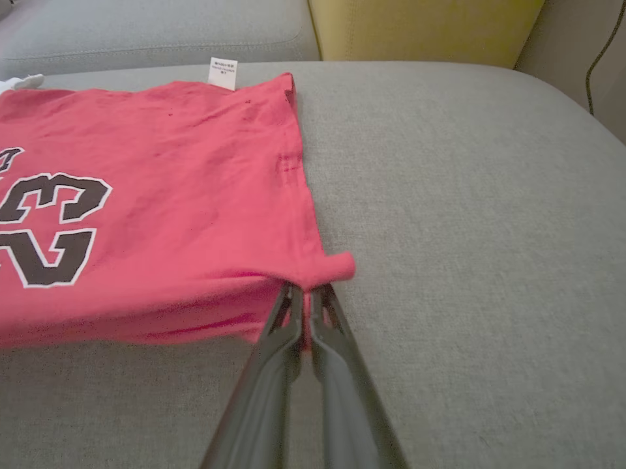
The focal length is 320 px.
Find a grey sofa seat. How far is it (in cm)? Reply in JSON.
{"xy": [139, 33], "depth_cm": 51.2}
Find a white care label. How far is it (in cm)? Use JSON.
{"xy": [223, 67], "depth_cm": 30.9}
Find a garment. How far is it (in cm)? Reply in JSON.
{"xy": [102, 210], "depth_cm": 21.5}
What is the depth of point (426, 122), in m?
0.29
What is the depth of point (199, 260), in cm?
18.8
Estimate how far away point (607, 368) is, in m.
0.17
